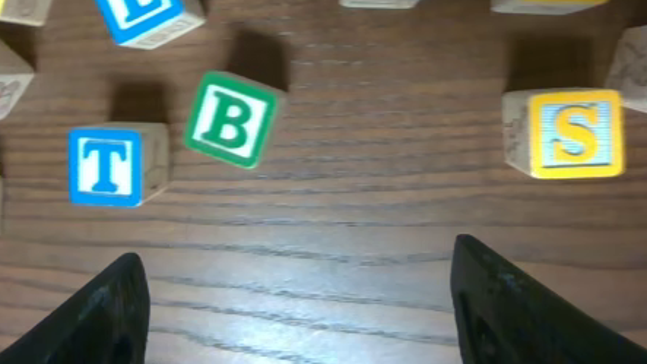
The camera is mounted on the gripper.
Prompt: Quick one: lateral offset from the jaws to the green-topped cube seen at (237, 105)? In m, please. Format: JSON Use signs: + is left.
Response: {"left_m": 0.019}

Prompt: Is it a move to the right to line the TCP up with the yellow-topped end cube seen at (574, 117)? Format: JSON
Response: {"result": true}

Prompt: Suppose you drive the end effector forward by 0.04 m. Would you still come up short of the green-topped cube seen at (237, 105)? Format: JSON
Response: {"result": true}

